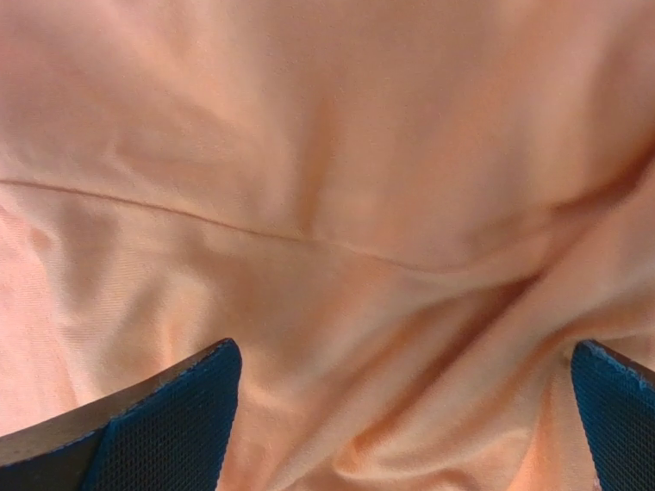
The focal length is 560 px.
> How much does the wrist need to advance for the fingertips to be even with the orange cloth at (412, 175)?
0.024 m
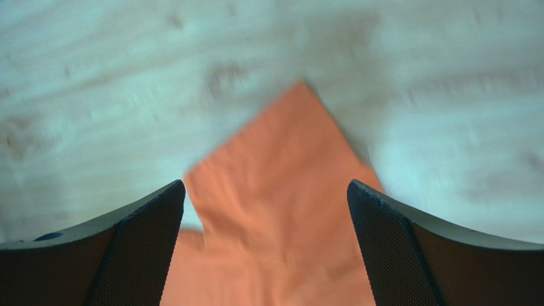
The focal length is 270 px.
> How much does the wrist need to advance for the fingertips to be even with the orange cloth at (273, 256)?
0.010 m
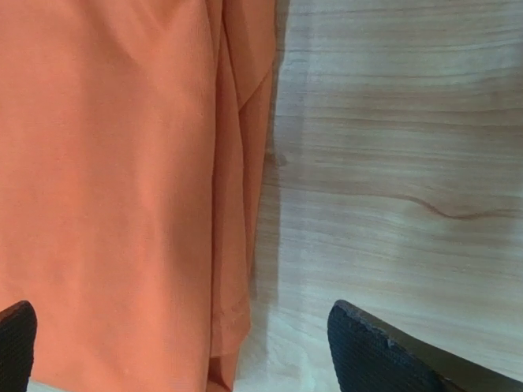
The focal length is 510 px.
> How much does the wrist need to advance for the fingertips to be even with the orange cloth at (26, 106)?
0.076 m
